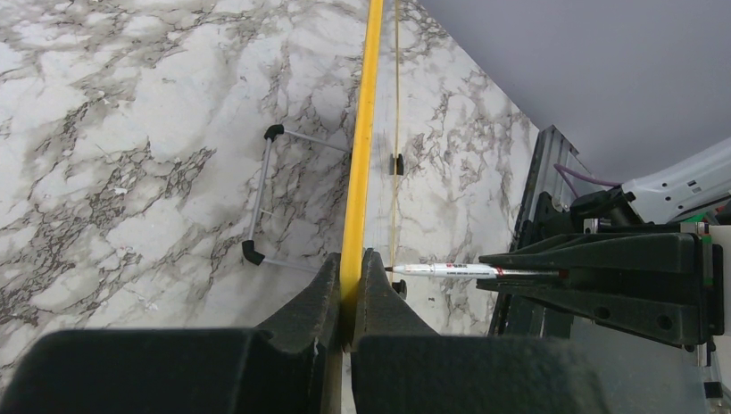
quick q: pixel <430, 293> farther from cam than pixel <448, 17>?
=> no
For my depth test, please say which of pixel <363, 178> and pixel <200, 361> is the farther object.
=> pixel <363, 178>
Distance of pixel <79, 184> from the lens in cm? Don't use digits.
=> thirty centimetres
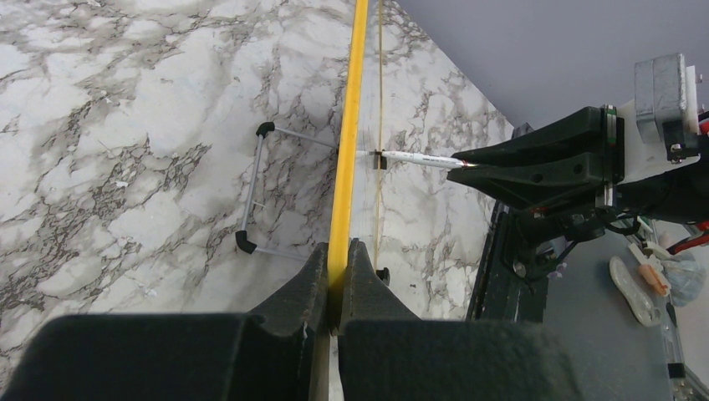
quick q: pixel <686, 385> farther from cam than pixel <61, 235>?
=> yes
For my depth test, please say which of pixel <403, 22> and pixel <651, 119> is the farther object.
=> pixel <403, 22>
Distance of pixel <404, 253> from the lens in cm? Don't use digits.
=> forty-six centimetres
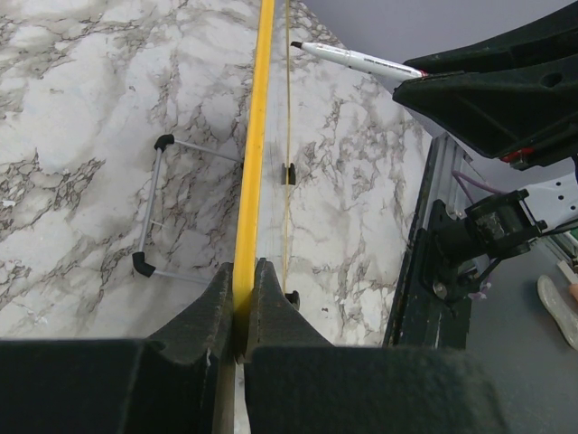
quick q: pixel <191, 177> farther from cam than pixel <178, 42>?
=> no
For my depth test, please say which of pixel <446, 242> and pixel <570, 279> is the farther object.
=> pixel <570, 279>
Distance of pixel <207, 43> from the lens in cm? Don't use digits.
=> fifty-two centimetres
